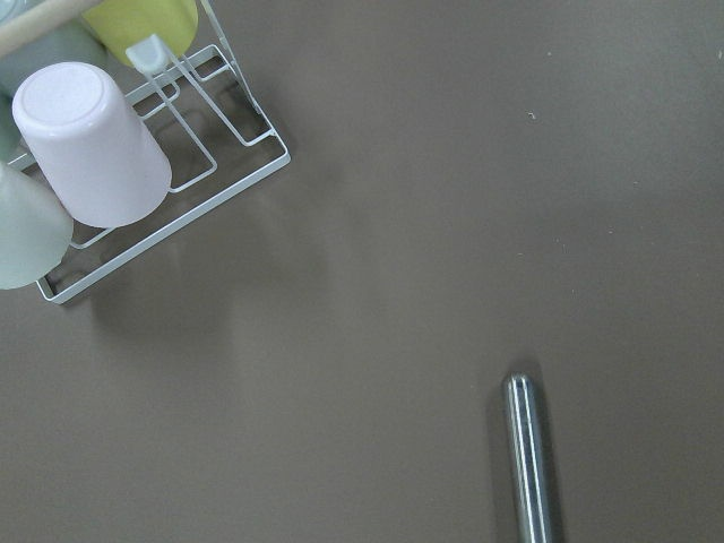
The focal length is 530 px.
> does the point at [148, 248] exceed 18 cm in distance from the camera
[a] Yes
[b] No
[a]
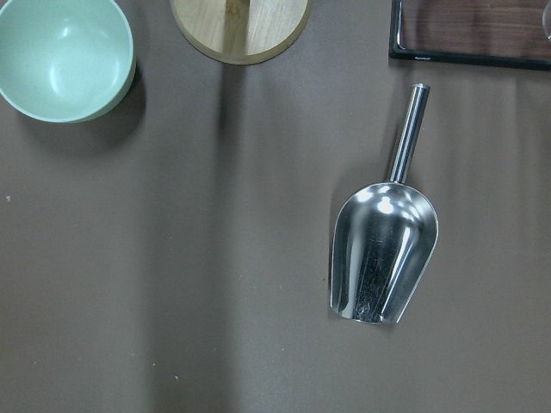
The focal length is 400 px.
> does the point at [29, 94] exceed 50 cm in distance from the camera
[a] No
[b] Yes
[a]
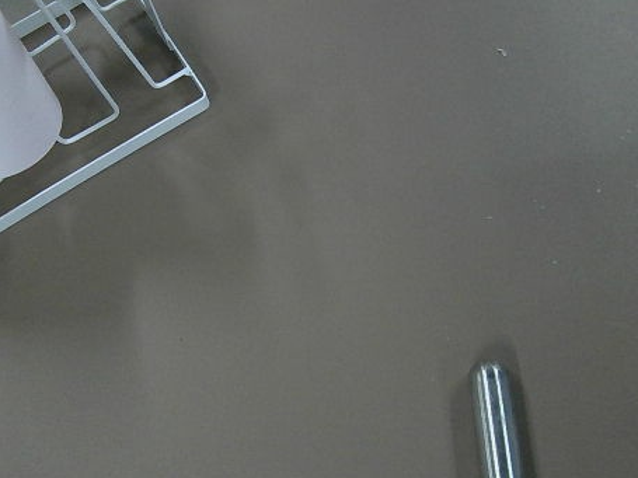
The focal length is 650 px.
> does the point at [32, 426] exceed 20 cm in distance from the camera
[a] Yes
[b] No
[a]
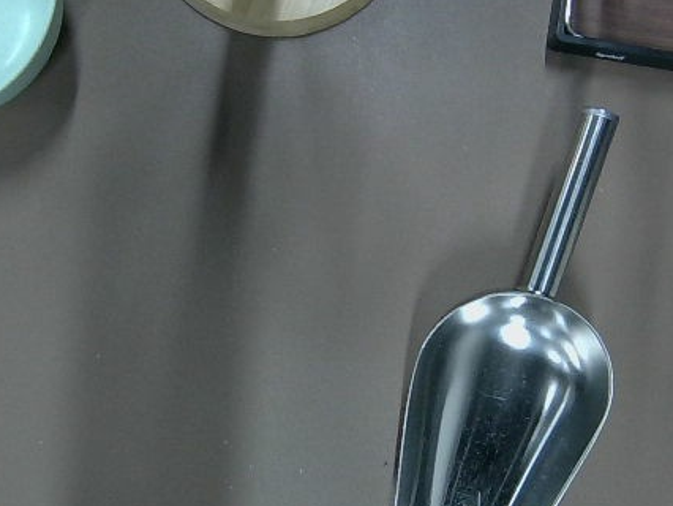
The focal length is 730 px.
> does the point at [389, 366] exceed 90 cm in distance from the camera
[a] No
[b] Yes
[a]
